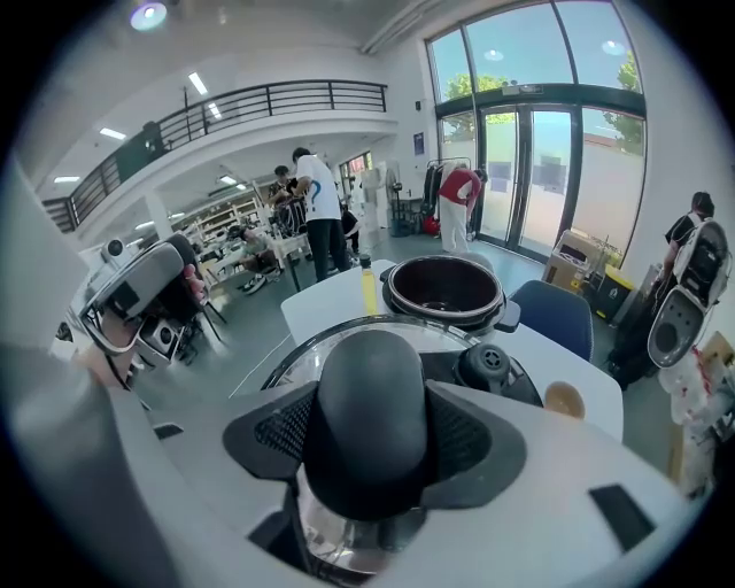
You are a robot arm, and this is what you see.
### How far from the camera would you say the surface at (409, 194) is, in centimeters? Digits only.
429.4

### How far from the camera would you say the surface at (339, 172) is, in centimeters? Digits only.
637.2

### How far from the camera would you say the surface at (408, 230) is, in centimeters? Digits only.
431.0

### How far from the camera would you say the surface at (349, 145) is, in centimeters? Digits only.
478.0

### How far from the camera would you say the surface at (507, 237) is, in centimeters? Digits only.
281.2

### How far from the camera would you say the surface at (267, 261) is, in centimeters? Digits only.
297.0

